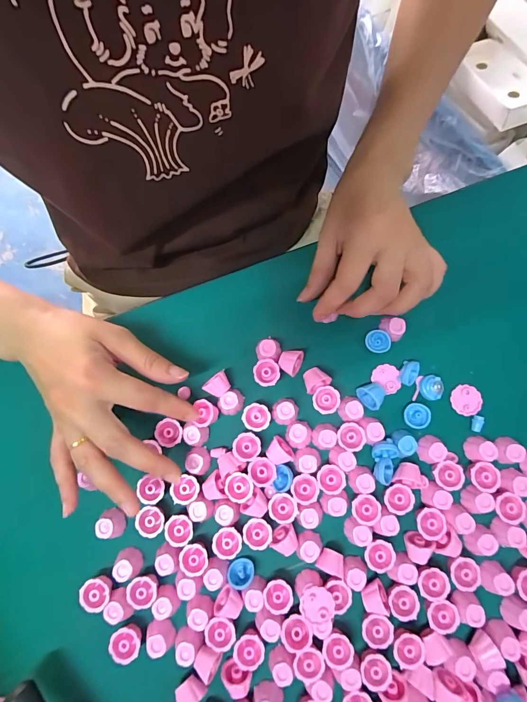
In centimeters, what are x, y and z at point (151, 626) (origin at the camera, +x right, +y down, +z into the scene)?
(-7.9, 19.5, 24.3)

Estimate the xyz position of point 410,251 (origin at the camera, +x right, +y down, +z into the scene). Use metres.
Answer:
(0.101, -0.068, 0.235)

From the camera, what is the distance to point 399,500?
0.248 m

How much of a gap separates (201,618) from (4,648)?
0.148 meters

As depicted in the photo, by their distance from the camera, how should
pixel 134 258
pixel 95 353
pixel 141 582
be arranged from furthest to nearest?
1. pixel 134 258
2. pixel 141 582
3. pixel 95 353

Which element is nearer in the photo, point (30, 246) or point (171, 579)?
point (171, 579)

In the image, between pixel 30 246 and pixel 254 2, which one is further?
pixel 30 246

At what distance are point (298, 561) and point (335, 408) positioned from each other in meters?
0.116

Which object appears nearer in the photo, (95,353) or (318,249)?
(95,353)

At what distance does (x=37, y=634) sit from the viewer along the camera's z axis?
0.252 meters

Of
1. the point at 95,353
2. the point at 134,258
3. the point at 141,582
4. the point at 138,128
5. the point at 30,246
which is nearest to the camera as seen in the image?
the point at 138,128

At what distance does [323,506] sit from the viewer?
0.838 feet

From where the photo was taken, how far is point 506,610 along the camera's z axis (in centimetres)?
24.1

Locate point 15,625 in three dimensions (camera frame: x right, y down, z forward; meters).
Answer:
(-0.182, 0.202, 0.252)

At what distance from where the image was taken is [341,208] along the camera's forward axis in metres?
0.257

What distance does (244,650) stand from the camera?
0.235 metres

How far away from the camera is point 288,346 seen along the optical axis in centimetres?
28.2

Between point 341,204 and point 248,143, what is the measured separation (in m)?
0.080

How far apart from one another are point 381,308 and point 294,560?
0.644ft

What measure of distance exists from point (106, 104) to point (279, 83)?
94 mm

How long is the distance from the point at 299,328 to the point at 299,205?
149mm

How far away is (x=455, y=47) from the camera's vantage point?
0.268 metres

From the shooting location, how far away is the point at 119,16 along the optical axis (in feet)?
0.482
